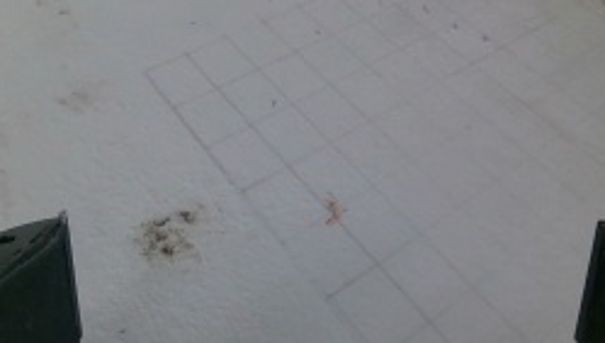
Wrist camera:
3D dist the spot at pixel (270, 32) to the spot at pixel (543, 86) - 4.9 inches.
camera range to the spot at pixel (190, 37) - 9.6 inches.
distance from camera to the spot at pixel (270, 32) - 9.8 inches.
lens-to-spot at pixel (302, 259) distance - 6.9 inches.
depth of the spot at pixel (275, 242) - 7.0 inches.
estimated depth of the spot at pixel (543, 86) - 9.6 inches.
